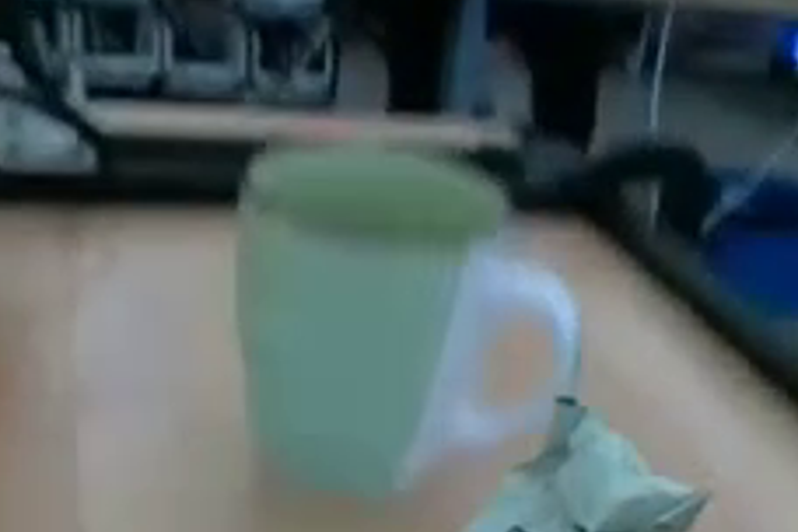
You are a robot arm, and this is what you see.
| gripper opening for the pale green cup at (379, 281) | 0.106 metres |
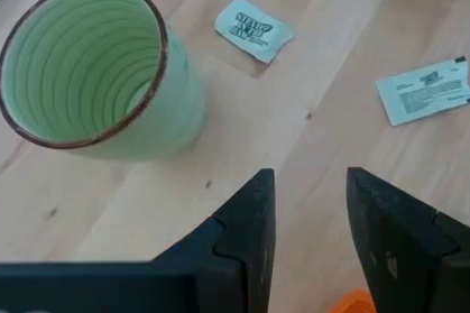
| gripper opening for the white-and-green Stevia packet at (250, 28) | 0.034 metres |
